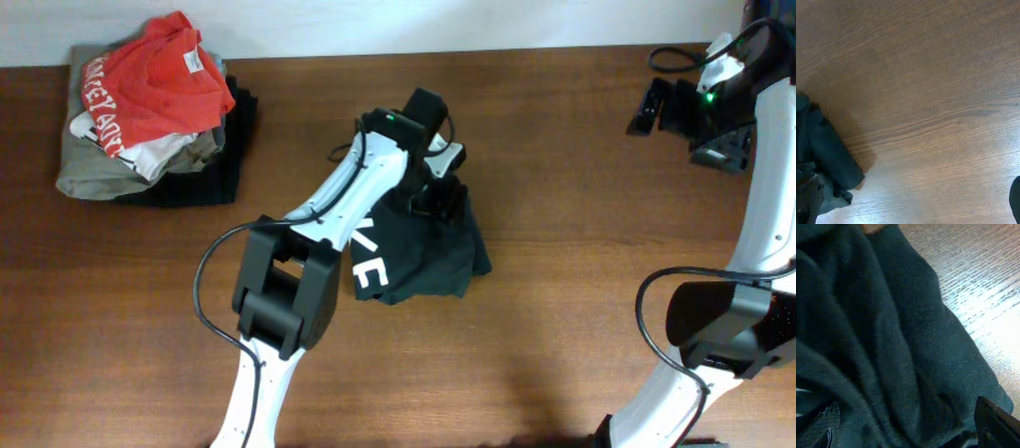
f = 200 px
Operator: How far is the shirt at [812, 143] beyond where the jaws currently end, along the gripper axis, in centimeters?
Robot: Approx. 23.4 centimeters.
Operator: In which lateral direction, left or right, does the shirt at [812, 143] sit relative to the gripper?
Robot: Easy: left.
